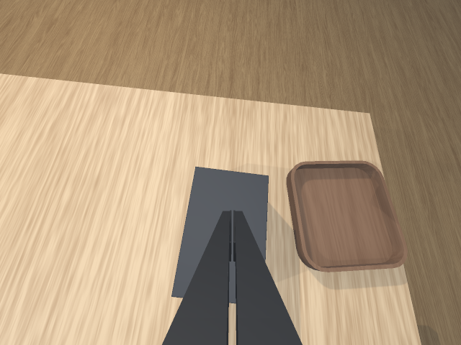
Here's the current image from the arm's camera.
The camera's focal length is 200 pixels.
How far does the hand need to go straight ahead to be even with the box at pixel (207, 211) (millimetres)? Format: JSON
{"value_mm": 129}
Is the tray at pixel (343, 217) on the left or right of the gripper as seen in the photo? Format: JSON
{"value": "right"}
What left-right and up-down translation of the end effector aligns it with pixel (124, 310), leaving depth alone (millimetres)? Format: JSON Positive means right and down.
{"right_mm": -160, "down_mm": 243}
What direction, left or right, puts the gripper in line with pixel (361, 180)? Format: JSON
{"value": "right"}
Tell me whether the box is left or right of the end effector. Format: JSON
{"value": "left"}
